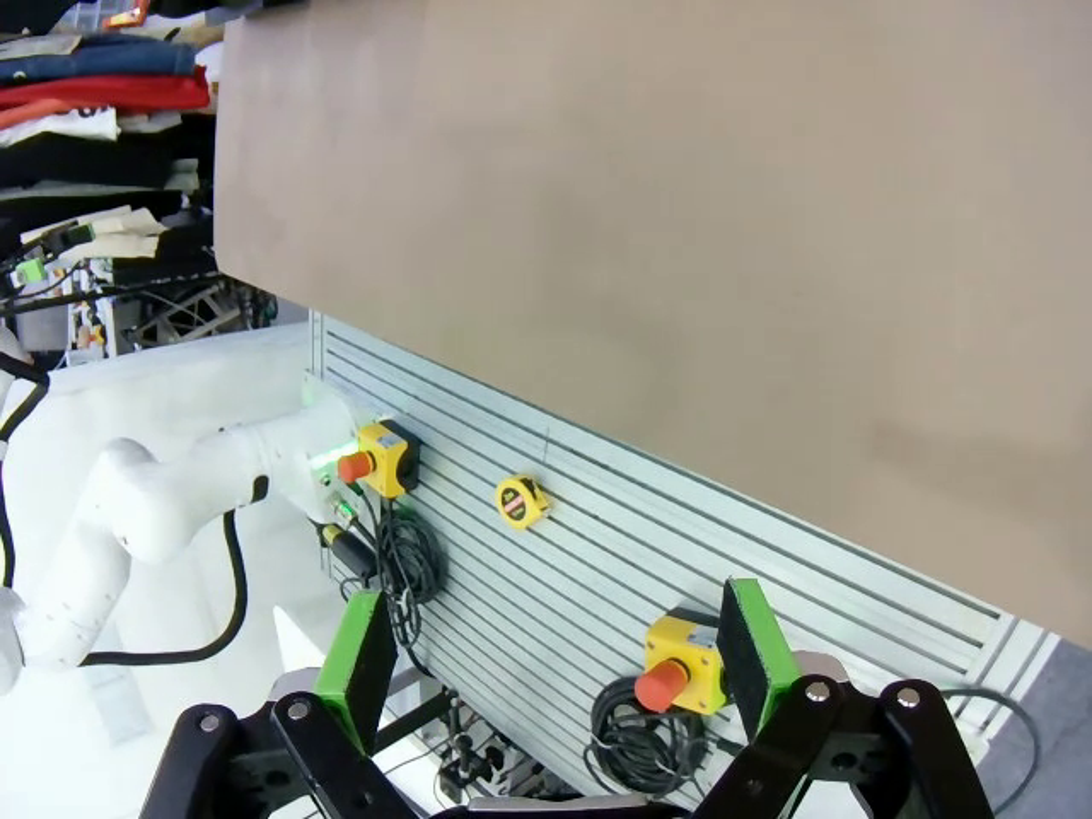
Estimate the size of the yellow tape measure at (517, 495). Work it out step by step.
Physical span ≈ 5.5 cm
Opposite edges: (507, 479), (533, 521)
Span in pixels = √((533 - 507)² + (521 - 479)²) = 49 px
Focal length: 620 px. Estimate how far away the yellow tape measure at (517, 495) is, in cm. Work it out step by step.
Distance = focal length · physical span / span in pixels = 620 · 5.5 / 49 = 69.6 cm
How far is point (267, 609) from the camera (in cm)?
205.2
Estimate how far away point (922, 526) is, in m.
0.29
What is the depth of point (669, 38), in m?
0.32
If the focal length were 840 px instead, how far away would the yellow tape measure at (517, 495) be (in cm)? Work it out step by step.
Distance = focal length · physical span / span in pixels = 840 · 5.5 / 49 = 94.3 cm
